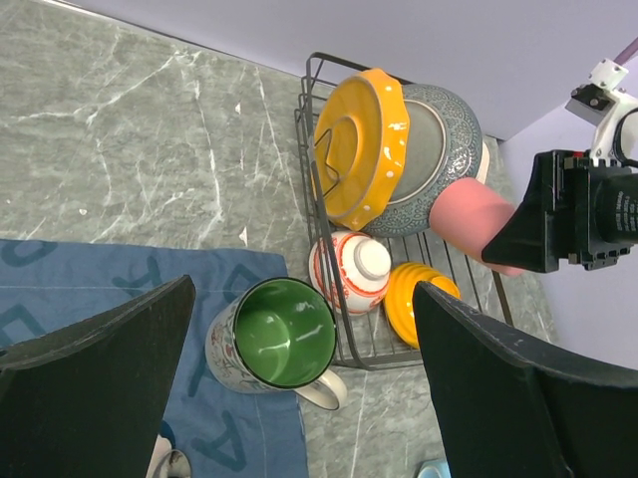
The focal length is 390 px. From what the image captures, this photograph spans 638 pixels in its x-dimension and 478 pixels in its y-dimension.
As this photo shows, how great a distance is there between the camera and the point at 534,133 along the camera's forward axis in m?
0.835

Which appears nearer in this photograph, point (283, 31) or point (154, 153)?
point (154, 153)

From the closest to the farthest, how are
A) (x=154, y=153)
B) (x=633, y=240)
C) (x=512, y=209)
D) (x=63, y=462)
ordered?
(x=63, y=462) → (x=633, y=240) → (x=512, y=209) → (x=154, y=153)

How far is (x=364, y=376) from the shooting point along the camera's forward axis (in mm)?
499

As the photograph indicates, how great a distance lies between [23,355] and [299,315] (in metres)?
0.352

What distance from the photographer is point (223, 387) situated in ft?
1.341

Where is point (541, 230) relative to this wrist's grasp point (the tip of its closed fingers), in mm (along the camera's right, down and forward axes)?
(194, -27, 175)

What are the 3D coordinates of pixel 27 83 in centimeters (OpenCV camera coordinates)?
(-32.4, -17.7, 43.0)

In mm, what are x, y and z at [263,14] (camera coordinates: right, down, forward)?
(-75, -315, 536)

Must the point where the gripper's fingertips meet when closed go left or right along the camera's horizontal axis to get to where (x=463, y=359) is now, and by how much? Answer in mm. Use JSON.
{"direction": "right", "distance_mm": 42}

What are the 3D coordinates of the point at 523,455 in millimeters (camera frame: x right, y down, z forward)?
(38, 39, 70)

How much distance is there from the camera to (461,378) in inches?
3.89

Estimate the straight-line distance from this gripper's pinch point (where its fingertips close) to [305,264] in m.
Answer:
0.370

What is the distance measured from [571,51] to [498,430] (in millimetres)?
784

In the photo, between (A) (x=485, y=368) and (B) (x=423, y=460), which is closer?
(A) (x=485, y=368)

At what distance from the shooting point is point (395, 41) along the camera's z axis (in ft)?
1.976

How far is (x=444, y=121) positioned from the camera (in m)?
0.471

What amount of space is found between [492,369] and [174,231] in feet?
1.386

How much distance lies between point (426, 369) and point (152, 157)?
1.437 ft

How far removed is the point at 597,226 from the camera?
0.311 metres

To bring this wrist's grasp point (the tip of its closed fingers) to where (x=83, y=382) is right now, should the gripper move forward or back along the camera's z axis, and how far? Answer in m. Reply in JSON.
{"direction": "back", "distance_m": 0.069}

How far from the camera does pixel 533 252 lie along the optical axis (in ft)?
1.127

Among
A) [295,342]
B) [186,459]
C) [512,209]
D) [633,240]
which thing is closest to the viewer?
[633,240]

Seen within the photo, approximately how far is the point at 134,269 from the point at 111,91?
23.1 cm

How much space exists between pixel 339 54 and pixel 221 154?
0.265 meters

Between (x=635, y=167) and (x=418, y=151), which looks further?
(x=418, y=151)

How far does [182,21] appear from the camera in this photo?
21.06 inches
